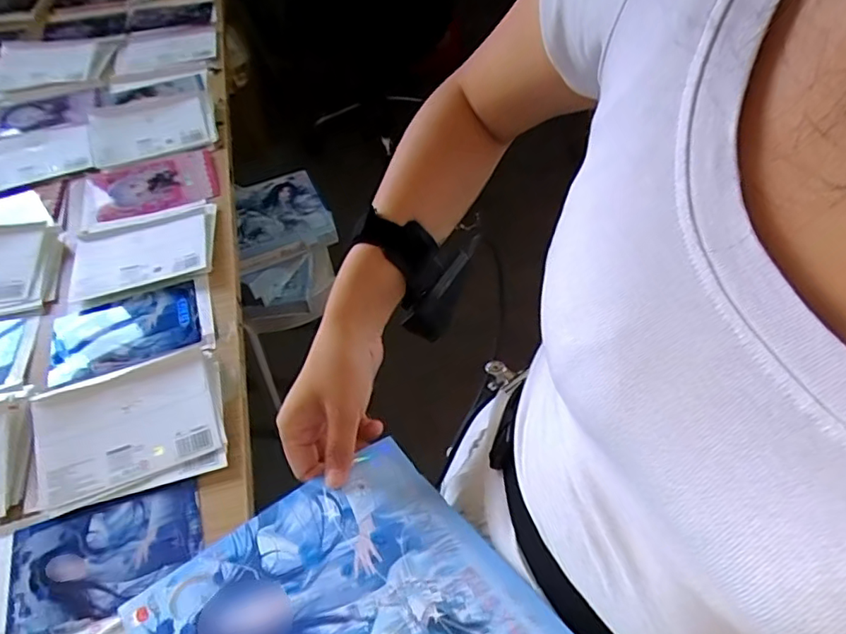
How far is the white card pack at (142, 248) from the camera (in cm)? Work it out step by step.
Endpoints: (70, 275), (214, 238)
Real span ≈ 19.9 cm
Span in the image = sqrt((214 - 70)^2 + (275 - 238)^2) = 149 px
Focal length ≈ 560 px
Depth = focal length * real span / span in the image = 560 * 19.9 / 149 = 74.8 cm
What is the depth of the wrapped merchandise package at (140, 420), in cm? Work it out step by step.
Endpoints: (34, 457), (222, 402)
Real span ≈ 20.5 cm
Span in the image = sqrt((222 - 34)^2 + (457 - 402)^2) = 196 px
Depth = focal length * real span / span in the image = 560 * 20.5 / 196 = 58.6 cm
